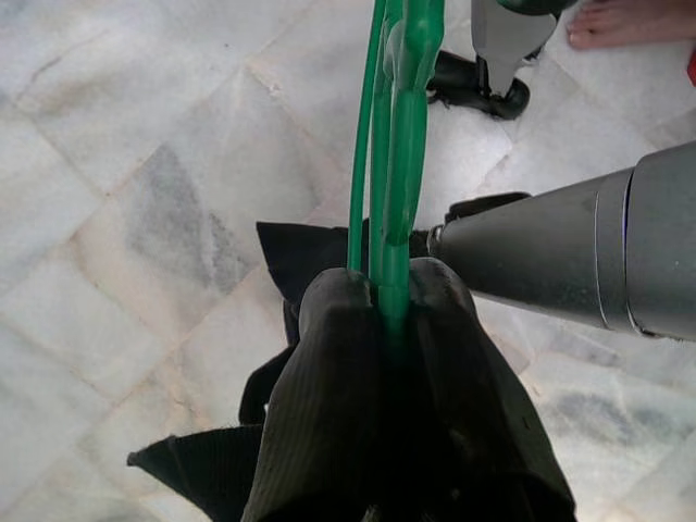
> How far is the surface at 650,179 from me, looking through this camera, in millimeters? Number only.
186
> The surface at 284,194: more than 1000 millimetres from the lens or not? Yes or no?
no
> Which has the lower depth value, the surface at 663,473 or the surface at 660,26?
surface at 660,26
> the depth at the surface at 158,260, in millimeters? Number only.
710
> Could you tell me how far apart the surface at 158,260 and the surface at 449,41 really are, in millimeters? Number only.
576
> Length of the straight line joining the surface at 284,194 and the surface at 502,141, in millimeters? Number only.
357
